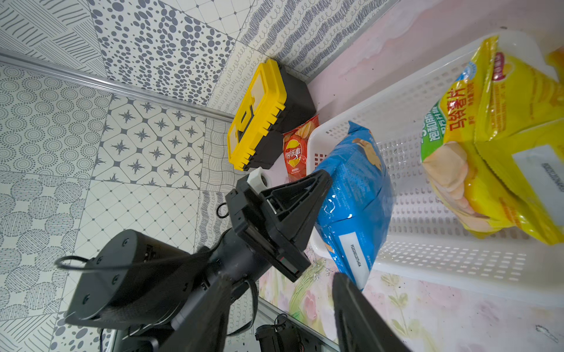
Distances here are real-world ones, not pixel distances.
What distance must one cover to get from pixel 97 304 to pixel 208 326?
0.428 ft

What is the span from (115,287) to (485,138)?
0.319 m

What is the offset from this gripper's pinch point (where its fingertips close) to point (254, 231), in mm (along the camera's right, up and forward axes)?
(-22, 1, 80)

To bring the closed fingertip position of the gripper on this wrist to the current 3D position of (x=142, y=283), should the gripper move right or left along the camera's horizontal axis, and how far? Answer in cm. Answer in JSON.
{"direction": "left", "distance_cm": 10.3}

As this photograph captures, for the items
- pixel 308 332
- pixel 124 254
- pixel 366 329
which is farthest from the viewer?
pixel 308 332

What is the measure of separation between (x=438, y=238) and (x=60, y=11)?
948mm

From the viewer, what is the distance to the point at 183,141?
82.7cm

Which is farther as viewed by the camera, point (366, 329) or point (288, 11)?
point (288, 11)

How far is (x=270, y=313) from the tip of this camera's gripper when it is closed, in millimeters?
759

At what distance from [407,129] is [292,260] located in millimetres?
332

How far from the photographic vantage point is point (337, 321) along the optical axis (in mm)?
83

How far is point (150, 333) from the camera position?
18.6cm

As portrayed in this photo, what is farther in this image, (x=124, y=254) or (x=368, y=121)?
(x=368, y=121)

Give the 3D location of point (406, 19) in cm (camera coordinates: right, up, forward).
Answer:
(26.9, 30.2, 41.9)

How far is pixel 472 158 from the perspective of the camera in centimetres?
17.1

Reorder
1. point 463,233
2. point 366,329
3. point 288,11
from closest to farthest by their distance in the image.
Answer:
point 366,329, point 463,233, point 288,11

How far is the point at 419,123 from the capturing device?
0.352m

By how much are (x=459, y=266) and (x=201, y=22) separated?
697 millimetres

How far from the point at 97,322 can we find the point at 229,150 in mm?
656

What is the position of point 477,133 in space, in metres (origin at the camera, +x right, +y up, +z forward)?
(0.181, 0.033, 0.180)

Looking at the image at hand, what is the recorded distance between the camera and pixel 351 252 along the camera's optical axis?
8.77 inches

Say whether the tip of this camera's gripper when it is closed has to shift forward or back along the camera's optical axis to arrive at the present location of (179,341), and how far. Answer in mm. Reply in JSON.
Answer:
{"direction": "back", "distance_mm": 36}

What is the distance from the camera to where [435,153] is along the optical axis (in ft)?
0.667

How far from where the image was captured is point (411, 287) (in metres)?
0.352

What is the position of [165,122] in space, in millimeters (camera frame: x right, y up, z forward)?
(-464, 190, 806)

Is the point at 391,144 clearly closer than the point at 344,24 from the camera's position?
Yes

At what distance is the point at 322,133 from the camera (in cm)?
45.3
